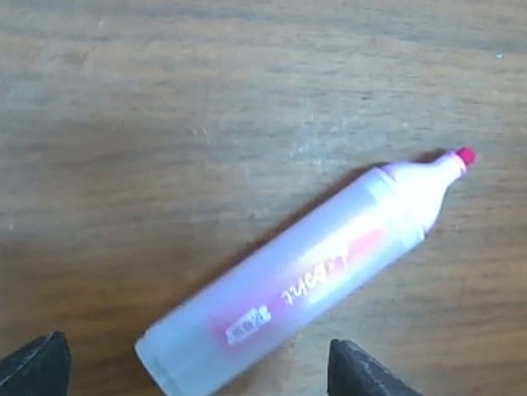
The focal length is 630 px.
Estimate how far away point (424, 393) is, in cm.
18.7
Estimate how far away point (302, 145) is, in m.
0.169
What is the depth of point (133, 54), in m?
0.158
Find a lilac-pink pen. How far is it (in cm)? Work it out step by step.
Position in the image: (302, 279)
Endpoints: (152, 378), (469, 146)
Size in the image = sqrt((469 - 152)**2 + (378 - 146)**2) = 393 px
True size ~ 10.6 cm
Depth = focal length * true size / size in the image = 630 * 10.6 / 393 = 17.0 cm
